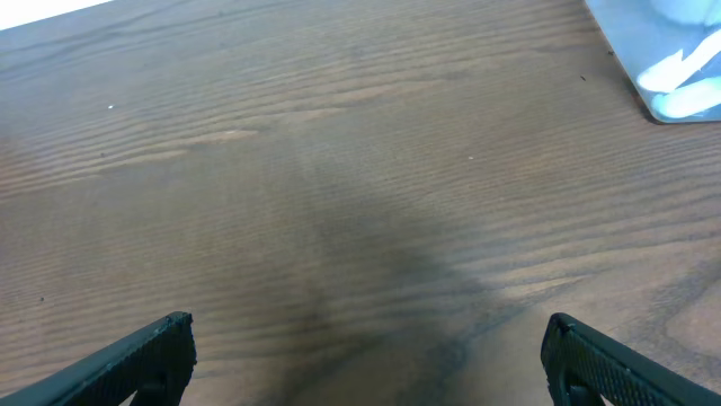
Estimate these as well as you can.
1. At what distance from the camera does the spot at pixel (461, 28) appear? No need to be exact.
34 cm
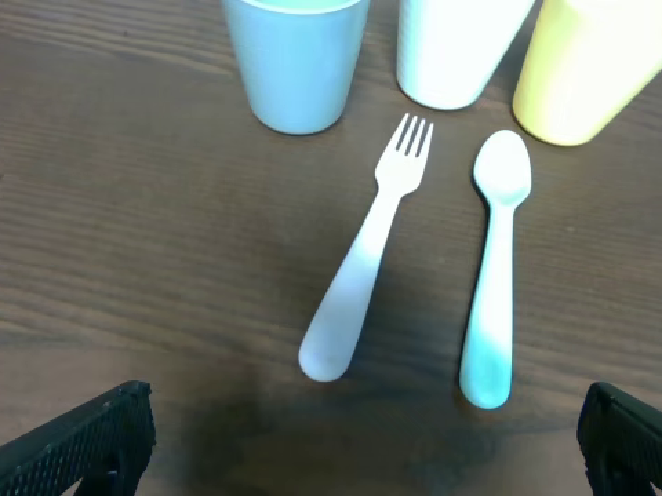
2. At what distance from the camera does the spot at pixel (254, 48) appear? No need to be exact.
21 cm
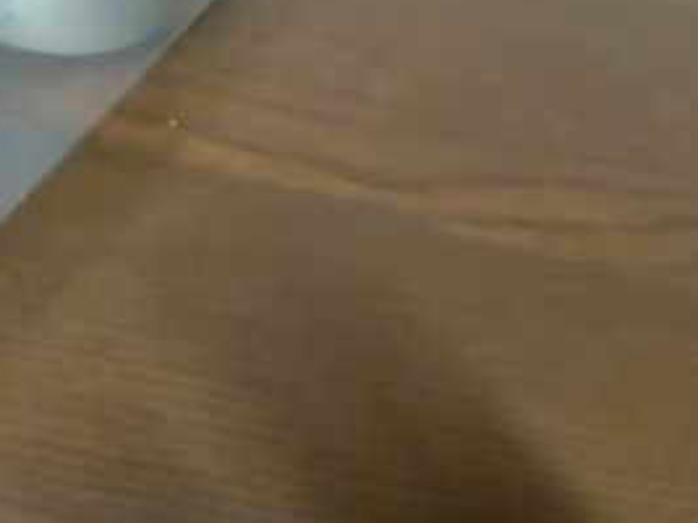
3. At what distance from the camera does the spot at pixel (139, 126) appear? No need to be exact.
33 cm
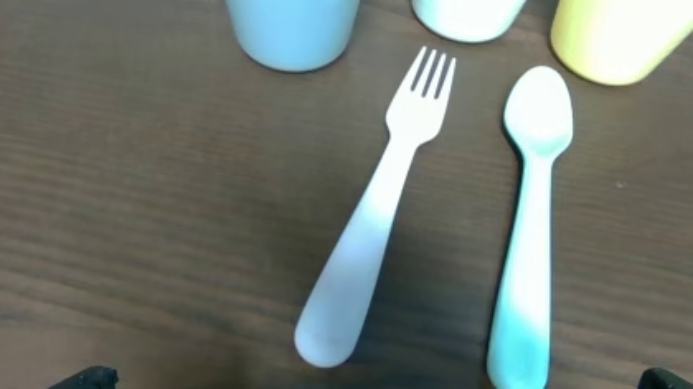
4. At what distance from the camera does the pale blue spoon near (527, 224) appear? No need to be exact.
22 cm
